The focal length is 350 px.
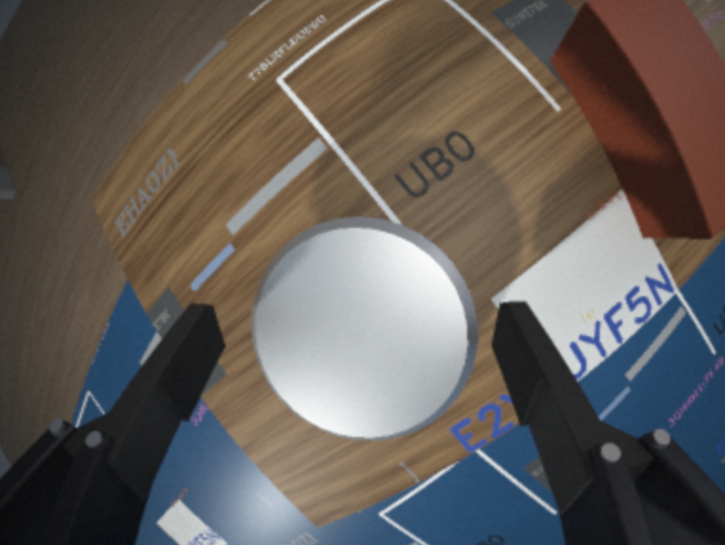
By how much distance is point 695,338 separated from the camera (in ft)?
0.398

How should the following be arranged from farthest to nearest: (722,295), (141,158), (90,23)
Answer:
(90,23), (141,158), (722,295)

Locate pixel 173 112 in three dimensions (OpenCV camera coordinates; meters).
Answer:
(-0.109, -0.091, 0.169)

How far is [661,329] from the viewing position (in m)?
0.126

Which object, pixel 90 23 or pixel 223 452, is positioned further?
pixel 90 23

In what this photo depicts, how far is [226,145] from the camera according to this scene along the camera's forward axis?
0.162 metres

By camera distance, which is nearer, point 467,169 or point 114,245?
point 467,169

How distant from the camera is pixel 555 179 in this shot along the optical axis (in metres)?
0.133

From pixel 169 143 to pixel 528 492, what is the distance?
0.273 metres

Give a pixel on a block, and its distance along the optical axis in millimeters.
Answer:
[665, 112], 77 millimeters

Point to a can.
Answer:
(365, 329)

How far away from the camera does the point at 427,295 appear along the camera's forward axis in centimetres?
11.3

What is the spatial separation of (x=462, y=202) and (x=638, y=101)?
0.273 ft

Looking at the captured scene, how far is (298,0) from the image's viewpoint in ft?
0.488

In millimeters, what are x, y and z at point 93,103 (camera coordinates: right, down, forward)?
(-1324, -815, 1238)

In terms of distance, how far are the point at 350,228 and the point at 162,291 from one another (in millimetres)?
128

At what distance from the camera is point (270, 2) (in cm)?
15.2

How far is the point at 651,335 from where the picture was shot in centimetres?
12.8

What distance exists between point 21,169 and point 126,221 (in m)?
2.460
